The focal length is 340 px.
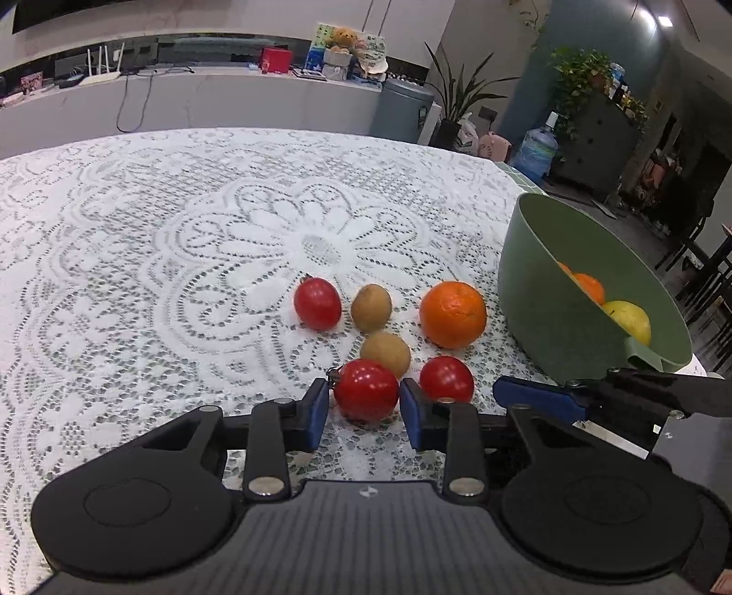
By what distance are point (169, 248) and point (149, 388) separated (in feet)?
0.366

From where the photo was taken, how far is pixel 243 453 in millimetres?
138

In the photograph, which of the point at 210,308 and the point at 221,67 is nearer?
the point at 210,308

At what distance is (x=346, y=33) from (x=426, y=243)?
1715 millimetres

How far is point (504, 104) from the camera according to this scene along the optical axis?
6.734 ft

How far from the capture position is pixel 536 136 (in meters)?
2.021

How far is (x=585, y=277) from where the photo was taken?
0.279 m

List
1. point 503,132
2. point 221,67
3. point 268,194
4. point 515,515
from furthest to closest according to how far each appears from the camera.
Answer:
point 503,132 > point 221,67 > point 268,194 > point 515,515

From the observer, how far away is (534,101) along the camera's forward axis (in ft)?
6.741

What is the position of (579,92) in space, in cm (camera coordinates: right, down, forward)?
(162.8, -162.4, 185.0)

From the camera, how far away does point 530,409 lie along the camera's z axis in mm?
92

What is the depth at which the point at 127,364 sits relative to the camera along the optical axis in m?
0.146

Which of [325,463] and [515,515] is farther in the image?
[325,463]

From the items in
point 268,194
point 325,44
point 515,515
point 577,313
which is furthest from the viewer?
point 325,44

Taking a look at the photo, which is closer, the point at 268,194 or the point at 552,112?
the point at 268,194

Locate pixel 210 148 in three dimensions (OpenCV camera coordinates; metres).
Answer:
(-0.183, -0.183, 0.339)

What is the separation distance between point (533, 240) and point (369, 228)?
14.9 cm

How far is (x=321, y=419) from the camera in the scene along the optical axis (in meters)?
0.121

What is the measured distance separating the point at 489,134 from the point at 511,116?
421 mm

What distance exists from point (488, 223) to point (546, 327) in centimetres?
22.0

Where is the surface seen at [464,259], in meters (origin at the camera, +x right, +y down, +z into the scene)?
(0.090, -0.042, 0.306)

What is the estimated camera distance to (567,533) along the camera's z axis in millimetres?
41

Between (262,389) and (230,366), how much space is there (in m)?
0.021
